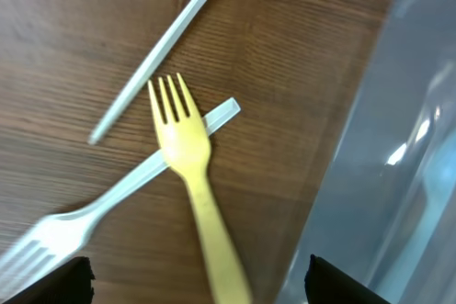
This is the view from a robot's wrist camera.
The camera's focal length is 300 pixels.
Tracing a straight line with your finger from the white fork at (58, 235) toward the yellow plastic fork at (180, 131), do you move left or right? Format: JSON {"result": "right"}
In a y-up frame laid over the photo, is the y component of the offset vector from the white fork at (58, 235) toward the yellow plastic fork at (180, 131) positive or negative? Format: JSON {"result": "positive"}
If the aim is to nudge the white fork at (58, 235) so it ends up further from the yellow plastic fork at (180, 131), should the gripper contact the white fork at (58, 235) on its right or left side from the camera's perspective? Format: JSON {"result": "right"}
